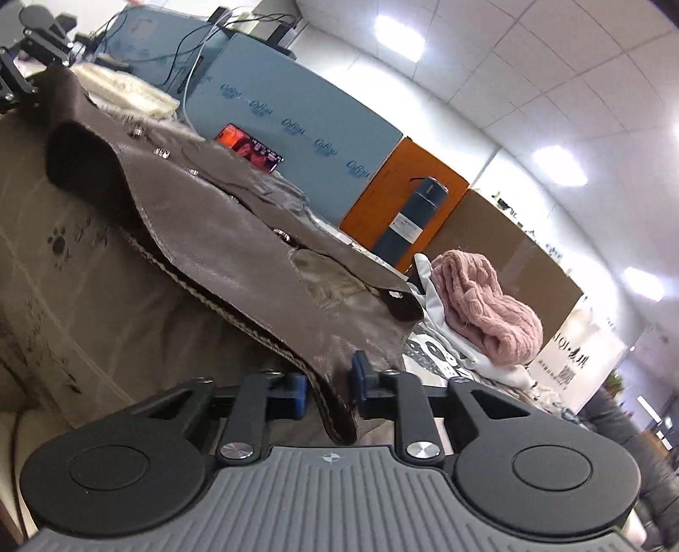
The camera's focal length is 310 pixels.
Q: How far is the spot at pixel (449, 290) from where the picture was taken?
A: About 47.6 cm.
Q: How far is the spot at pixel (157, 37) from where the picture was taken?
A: About 56.8 cm.
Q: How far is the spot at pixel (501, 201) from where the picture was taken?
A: About 361.6 cm.
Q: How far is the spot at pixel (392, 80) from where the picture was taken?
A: About 367.0 cm.
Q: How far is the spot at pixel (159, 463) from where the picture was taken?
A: About 4.8 cm.
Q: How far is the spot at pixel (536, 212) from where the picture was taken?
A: About 372.2 cm.
